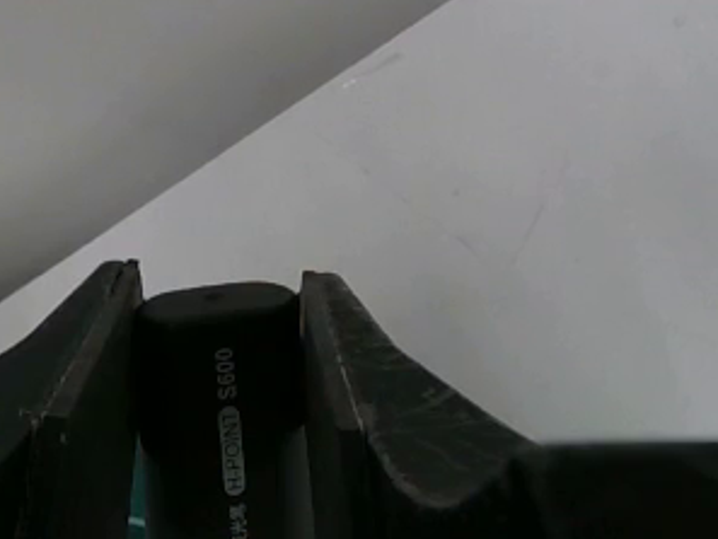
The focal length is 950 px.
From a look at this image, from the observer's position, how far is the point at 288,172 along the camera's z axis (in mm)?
366

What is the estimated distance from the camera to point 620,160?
0.302 m

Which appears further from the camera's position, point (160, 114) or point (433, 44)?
point (160, 114)

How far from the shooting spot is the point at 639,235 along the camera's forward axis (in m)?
0.291

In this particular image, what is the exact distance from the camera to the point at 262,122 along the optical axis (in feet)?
1.408

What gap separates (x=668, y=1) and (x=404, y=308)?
13.2 centimetres

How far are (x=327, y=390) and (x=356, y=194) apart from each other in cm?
25.6

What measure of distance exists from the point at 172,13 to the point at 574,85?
15.8cm

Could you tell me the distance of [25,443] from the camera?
7.5 centimetres

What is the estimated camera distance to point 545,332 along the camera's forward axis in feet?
0.973

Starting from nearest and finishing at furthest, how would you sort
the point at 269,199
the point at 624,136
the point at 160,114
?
the point at 624,136 → the point at 269,199 → the point at 160,114

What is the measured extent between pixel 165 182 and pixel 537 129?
0.198 metres

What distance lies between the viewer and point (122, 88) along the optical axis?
389mm

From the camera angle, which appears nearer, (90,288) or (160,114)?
(90,288)

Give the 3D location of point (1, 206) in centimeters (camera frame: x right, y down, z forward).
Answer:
(-16.8, -2.9, 42.9)

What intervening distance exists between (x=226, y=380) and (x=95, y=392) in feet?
0.144

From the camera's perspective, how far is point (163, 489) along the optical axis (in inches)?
5.47

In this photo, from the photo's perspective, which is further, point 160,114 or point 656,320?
point 160,114

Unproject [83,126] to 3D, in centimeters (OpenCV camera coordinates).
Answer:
(-12.1, -6.2, 40.2)

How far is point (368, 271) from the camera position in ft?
1.097

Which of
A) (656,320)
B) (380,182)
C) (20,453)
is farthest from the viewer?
(380,182)

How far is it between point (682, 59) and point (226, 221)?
0.176 m

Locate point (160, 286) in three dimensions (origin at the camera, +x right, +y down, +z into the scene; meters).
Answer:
(-0.080, 0.007, 0.379)
